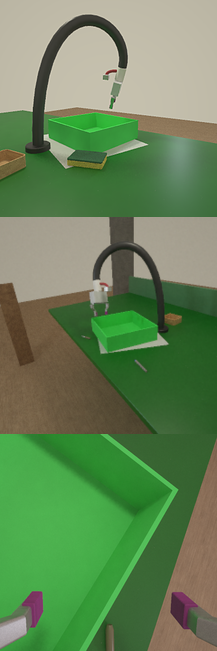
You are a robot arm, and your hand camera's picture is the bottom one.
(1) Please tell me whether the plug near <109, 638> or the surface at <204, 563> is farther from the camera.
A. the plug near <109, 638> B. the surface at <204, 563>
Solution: B
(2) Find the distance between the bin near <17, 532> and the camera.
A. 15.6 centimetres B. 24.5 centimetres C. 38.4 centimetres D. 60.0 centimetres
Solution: B
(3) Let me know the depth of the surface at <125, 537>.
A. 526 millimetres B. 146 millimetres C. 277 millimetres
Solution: C
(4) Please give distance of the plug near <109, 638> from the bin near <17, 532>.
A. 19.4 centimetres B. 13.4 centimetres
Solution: A
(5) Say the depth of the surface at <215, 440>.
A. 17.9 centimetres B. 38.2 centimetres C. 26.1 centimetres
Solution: B
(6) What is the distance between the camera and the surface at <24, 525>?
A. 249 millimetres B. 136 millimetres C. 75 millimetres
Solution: A
